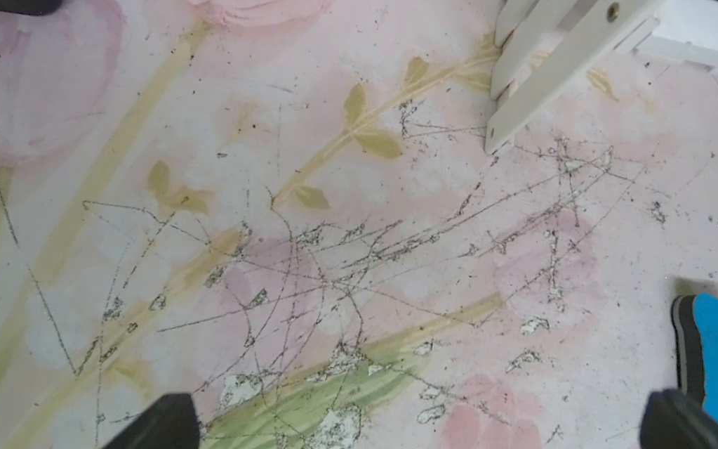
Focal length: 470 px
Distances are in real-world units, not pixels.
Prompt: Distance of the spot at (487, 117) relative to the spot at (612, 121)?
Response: approximately 3 inches

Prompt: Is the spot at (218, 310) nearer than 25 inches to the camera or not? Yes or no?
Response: yes

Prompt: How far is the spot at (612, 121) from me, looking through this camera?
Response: approximately 12 inches

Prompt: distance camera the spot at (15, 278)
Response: approximately 10 inches

